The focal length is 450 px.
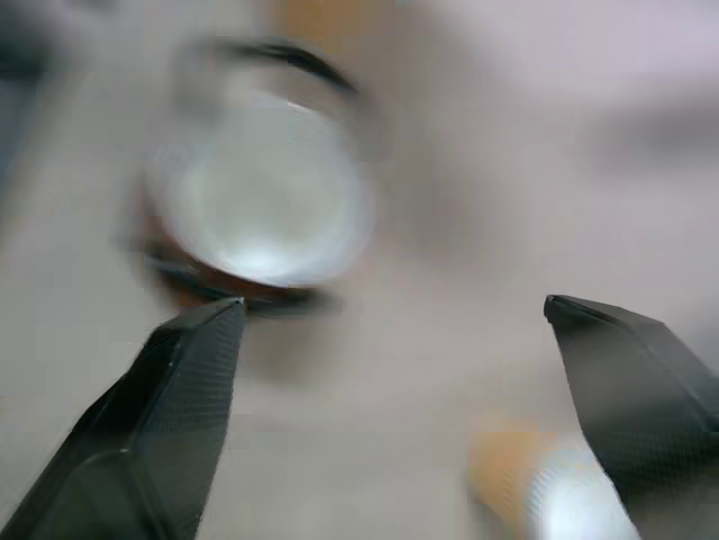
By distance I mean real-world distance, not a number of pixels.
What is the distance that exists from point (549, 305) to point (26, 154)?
257 mm

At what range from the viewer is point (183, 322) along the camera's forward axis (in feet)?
0.260

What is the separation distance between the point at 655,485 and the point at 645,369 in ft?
0.057

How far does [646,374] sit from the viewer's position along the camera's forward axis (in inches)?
2.73

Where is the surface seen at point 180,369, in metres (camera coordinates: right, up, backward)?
(-0.027, -0.015, -0.068)

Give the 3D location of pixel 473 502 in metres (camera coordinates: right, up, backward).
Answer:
(0.083, -0.161, -0.305)

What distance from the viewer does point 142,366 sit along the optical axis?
6.7cm

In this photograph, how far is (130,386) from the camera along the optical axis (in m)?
0.064

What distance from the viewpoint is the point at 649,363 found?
0.225ft

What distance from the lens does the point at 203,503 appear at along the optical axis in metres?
0.076

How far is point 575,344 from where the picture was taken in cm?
9.1

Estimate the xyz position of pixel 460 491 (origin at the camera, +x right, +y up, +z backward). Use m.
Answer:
(0.073, -0.152, -0.303)

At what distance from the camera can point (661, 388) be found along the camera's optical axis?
0.066m

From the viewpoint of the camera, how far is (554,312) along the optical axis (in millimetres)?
100
